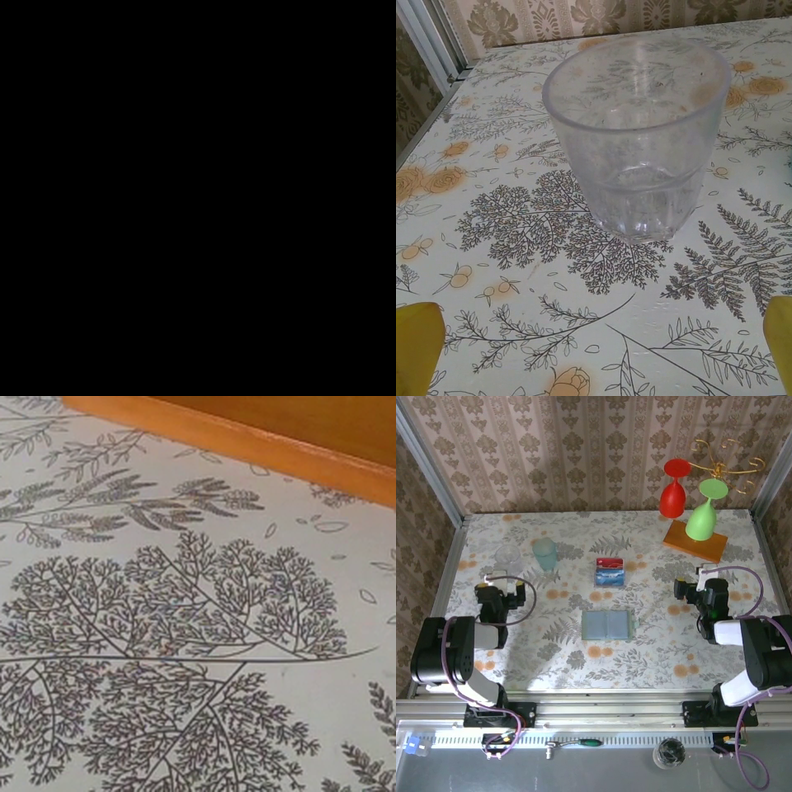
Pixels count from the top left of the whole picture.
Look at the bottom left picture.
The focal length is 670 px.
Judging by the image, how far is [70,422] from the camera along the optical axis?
0.899 feet

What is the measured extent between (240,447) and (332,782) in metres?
0.130

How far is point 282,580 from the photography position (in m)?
0.217

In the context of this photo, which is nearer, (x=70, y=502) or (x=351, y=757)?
(x=351, y=757)

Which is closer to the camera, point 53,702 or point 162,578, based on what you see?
point 53,702

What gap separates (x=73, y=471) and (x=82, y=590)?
5.9 centimetres

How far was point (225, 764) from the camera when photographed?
0.589ft

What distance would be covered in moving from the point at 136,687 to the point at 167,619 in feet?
0.083

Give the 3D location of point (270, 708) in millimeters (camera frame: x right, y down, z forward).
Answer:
(21, 32, 189)

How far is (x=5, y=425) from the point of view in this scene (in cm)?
27.6

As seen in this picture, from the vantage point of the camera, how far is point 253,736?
0.603 ft

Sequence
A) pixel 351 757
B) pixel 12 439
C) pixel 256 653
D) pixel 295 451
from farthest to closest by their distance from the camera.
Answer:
pixel 12 439
pixel 295 451
pixel 256 653
pixel 351 757

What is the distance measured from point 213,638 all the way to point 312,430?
0.289 feet

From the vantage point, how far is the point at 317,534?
0.750 feet

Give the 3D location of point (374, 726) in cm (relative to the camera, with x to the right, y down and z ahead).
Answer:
(4.9, 3.7, 18.3)

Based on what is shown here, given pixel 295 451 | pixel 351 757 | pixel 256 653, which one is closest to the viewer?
pixel 351 757

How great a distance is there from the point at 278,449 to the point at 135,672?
0.325 feet

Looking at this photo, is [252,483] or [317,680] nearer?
[317,680]

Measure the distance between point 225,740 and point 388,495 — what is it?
10.7cm

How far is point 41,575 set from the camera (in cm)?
22.4

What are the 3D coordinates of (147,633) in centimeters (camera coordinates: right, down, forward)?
(-1.6, 1.2, 20.7)

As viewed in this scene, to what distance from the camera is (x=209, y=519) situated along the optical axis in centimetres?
23.5

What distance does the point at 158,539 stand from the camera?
0.758 ft
